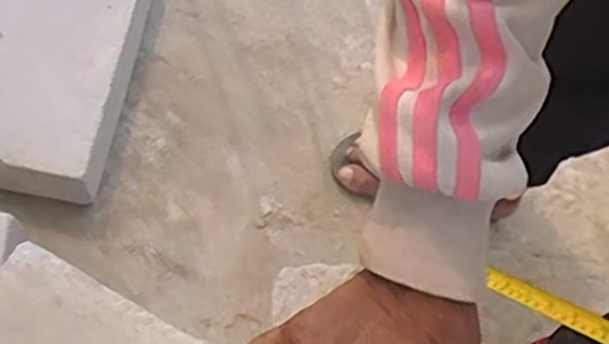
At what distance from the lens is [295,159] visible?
1.041 m

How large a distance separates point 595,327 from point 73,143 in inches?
23.06

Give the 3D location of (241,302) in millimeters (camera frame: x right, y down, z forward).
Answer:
(-81, 163, 940)

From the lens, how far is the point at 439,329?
0.392 metres

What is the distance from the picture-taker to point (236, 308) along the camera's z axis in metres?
0.937

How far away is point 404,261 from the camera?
1.295 feet

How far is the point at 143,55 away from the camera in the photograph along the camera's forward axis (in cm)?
104.5

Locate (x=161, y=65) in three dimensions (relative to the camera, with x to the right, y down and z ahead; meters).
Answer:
(-0.204, -0.152, 1.049)

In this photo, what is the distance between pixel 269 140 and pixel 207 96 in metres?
0.109

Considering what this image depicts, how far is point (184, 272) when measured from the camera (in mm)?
946

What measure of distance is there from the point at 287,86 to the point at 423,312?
71.8 centimetres

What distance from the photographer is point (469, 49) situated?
374 millimetres

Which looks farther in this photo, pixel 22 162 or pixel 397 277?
pixel 22 162

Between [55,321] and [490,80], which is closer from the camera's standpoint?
[490,80]

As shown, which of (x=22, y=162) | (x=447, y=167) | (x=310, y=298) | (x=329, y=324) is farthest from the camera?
(x=22, y=162)

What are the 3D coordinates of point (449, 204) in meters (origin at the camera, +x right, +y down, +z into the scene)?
(0.070, 0.016, 0.380)

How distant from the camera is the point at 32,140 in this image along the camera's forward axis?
0.871 metres

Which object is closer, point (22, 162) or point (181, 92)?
point (22, 162)

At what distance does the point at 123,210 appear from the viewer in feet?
3.172

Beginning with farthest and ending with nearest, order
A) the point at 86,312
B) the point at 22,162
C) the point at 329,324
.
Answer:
the point at 22,162
the point at 86,312
the point at 329,324

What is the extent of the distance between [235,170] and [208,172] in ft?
0.117

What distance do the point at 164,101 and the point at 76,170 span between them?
7.95 inches

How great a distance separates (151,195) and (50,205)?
13.2 centimetres
